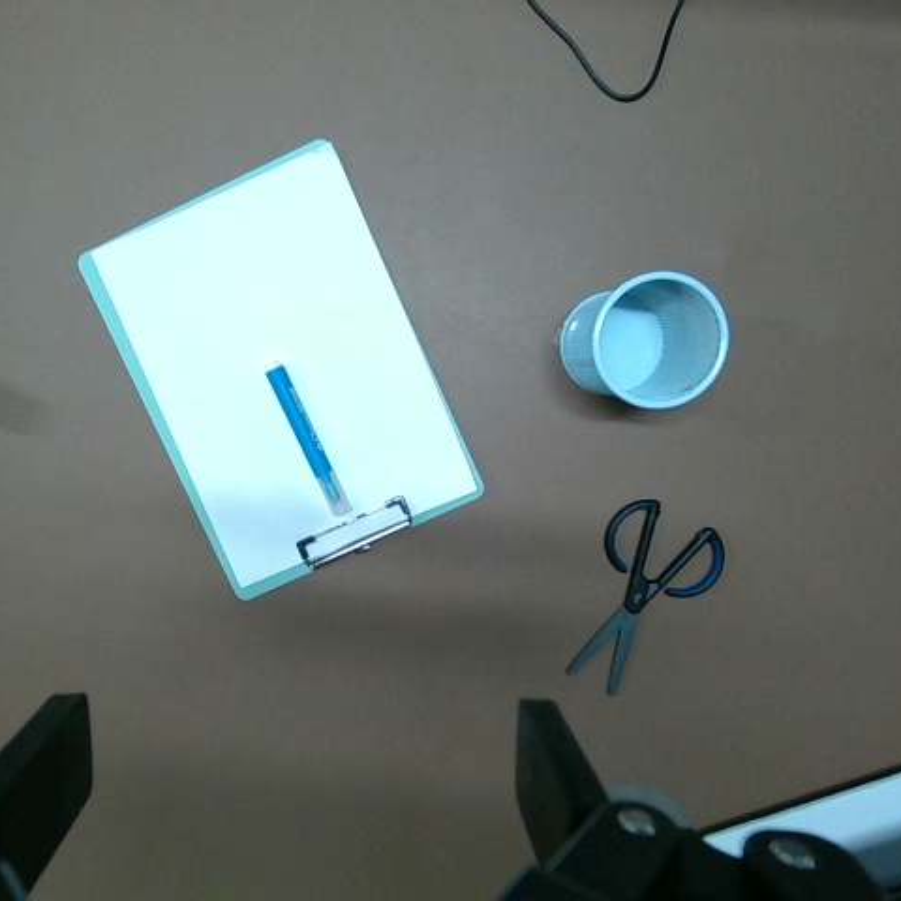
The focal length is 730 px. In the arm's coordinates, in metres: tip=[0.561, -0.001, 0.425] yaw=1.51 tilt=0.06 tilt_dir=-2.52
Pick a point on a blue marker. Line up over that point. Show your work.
Blue marker: at (276, 376)
Spot straight below the gripper: (361, 492)
Gap right in the picture ≈ -0.066 m
Gap up in the picture ≈ 0.093 m
Picture right, in the arm's axes = (cos(yaw), sin(yaw)) = (cos(1.51), sin(1.51)) = (0.061, 0.998)
Picture up, in the arm's axes = (-sin(yaw), cos(yaw)) = (-0.998, 0.061)
Move = gap right × picture right + gap up × picture up = -0.066 × (0.061, 0.998) + 0.093 × (-0.998, 0.061) = (-0.097, -0.060) m
Target = tip + move = (0.561, -0.001) + (-0.097, -0.060) = (0.464, -0.061) m
Length of the move = √((-0.097)² + (-0.060)²) = 0.114 m
Lined up to begin with (within 0.02 m)? 0.114 ≥ 0.02, so no
